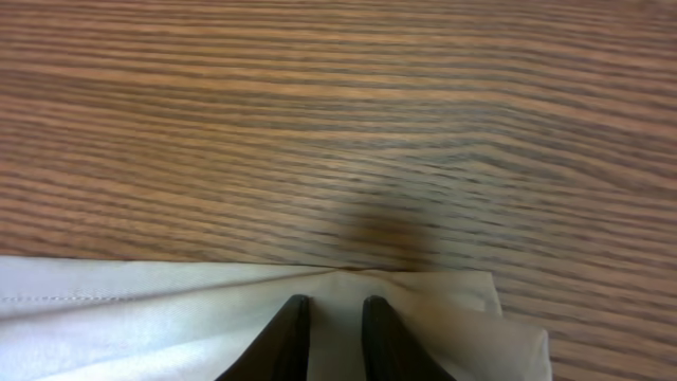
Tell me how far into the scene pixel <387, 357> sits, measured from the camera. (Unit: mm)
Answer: 65 mm.
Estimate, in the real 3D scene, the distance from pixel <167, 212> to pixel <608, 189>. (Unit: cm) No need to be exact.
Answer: 14 cm.
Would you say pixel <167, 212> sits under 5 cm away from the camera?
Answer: Nope.
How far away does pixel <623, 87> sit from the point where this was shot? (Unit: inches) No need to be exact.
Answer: 4 in.
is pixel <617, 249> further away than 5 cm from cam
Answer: Yep.
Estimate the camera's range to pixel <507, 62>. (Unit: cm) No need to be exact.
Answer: 11 cm.
